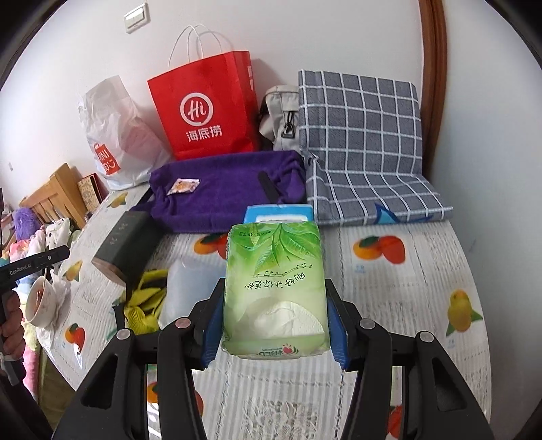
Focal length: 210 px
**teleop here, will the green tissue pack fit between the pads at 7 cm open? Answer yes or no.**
Yes

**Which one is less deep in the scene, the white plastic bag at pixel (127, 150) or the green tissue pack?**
The green tissue pack

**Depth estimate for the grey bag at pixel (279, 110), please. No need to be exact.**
Roughly 41 cm

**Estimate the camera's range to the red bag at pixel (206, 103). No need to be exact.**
Roughly 38 cm

